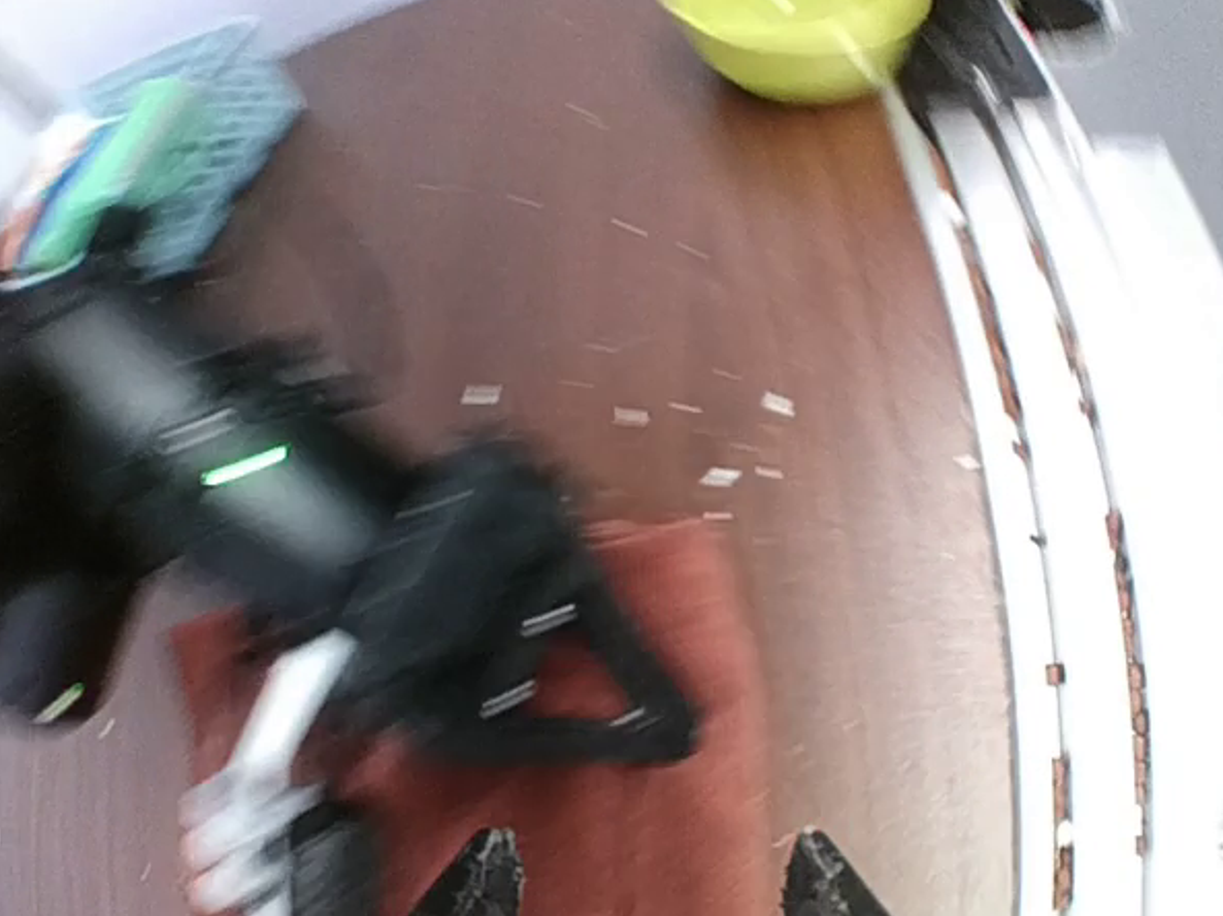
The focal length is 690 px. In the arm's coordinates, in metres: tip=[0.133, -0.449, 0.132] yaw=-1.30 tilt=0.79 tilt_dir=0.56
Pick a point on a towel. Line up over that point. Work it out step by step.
Towel: pixel (675, 807)
Where the gripper would land: (753, 798)
Offset right in the image: about -0.025 m
Offset up in the image: about -0.003 m
Image right, in the arm's axes = (cos(yaw), sin(yaw)) = (cos(-1.30), sin(-1.30)) = (0.267, -0.964)
Image up, in the arm's axes = (-sin(yaw), cos(yaw)) = (0.964, 0.267)
Move = offset right * image right + offset up * image up = -0.025 * (0.267, -0.964) + (-0.003) * (0.964, 0.267) = (-0.010, 0.023) m
New position = tip + move = (0.133, -0.449) + (-0.010, 0.023) = (0.123, -0.426) m
Distance to move = sqrt((-0.010)^2 + 0.023^2) = 0.025 m
Lined up to begin with (within 0.02 m)? 0.025 >= 0.02, so no
